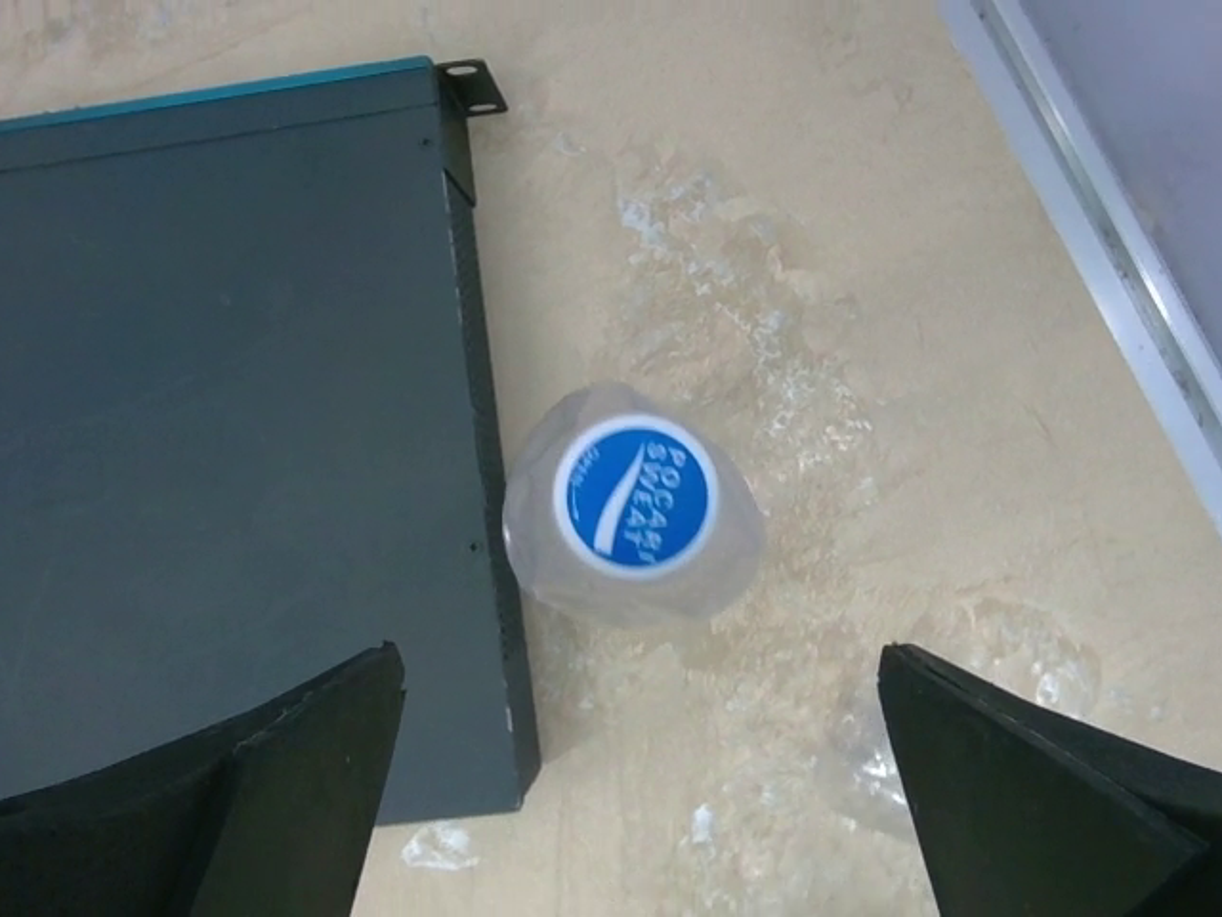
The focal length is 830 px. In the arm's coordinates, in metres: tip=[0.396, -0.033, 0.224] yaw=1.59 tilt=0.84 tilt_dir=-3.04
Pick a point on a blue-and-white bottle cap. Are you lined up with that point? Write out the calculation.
Blue-and-white bottle cap: pixel (636, 476)
Where the gripper would land if it went straight down: (684, 601)
Offset right in the picture ≈ 0.000 m
Offset up in the picture ≈ 0.034 m
Picture right, in the arm's axes = (cos(yaw), sin(yaw)) = (cos(1.59), sin(1.59)) = (-0.019, 1.000)
Picture up, in the arm's axes = (-sin(yaw), cos(yaw)) = (-1.000, -0.019)
Move = offset right × picture right + offset up × picture up = 0.000 × (-0.019, 1.000) + 0.034 × (-1.000, -0.019) = (-0.034, -0.001) m
New position = tip + move = (0.396, -0.033) + (-0.034, -0.001) = (0.362, -0.034) m
Distance to move = √((-0.034)² + (-0.001)²) = 0.034 m
Lined up (within 0.02 m)? 0.034 ≥ 0.02, so no
